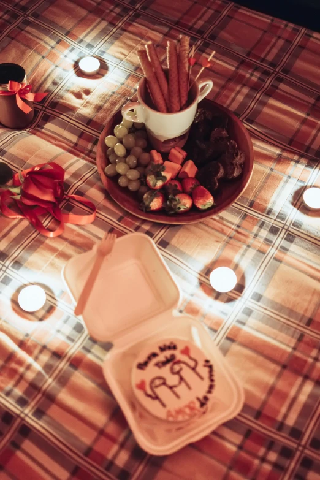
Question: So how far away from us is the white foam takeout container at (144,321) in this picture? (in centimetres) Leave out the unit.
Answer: 67.8

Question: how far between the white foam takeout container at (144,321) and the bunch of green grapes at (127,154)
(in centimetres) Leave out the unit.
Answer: 27.5

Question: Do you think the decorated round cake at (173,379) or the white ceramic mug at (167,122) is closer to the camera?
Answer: decorated round cake

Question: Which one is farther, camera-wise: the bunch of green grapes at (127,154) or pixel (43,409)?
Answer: bunch of green grapes at (127,154)

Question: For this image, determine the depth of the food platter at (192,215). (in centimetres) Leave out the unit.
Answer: 77.8

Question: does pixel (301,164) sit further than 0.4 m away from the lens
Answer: yes

